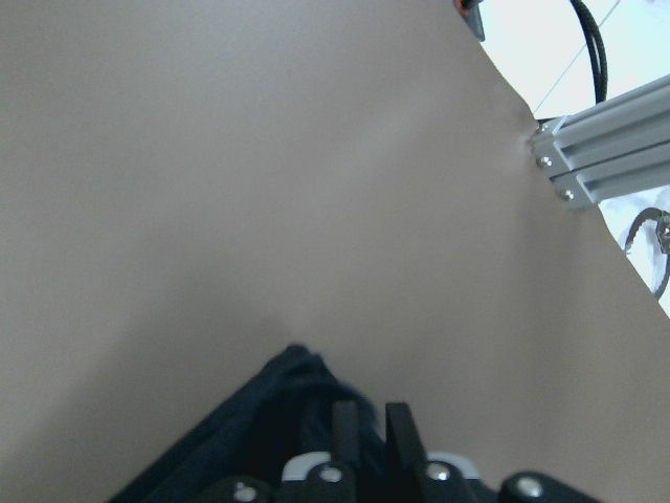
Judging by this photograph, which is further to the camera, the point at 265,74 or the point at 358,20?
the point at 358,20

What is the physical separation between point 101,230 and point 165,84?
0.296 feet

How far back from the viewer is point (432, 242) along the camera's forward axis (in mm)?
339

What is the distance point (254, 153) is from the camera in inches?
11.46

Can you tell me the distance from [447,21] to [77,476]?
1.302 ft

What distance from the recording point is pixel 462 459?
5.24 inches

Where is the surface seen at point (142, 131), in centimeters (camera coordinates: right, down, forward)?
(-10.4, -6.6, 26.2)

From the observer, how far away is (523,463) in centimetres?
33.5

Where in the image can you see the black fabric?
(262, 418)

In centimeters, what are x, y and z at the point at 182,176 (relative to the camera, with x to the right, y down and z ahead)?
(-8.4, -4.3, 26.9)

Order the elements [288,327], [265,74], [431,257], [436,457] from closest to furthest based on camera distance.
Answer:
[436,457]
[288,327]
[265,74]
[431,257]

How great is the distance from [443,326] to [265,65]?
0.673 ft

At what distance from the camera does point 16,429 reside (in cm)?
21.5

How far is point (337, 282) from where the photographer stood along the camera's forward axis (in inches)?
11.80

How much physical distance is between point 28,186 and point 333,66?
0.669 ft

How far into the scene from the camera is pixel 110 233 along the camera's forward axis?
248 millimetres

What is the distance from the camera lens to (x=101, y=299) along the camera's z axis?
0.792 ft

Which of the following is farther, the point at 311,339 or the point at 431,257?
the point at 431,257
